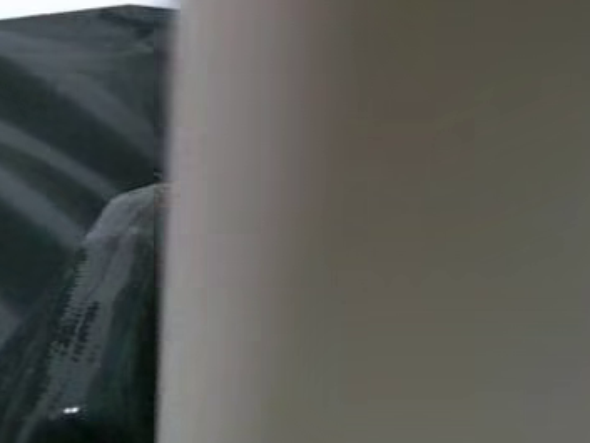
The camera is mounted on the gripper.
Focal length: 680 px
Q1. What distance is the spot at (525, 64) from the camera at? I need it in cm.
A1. 5.7 cm

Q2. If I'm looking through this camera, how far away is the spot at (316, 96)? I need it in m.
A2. 0.061 m

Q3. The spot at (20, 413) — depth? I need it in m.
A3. 0.062 m

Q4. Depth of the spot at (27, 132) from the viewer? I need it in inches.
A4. 14.1 in

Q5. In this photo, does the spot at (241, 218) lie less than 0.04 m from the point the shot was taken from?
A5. No

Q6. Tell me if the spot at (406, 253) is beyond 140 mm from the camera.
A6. No

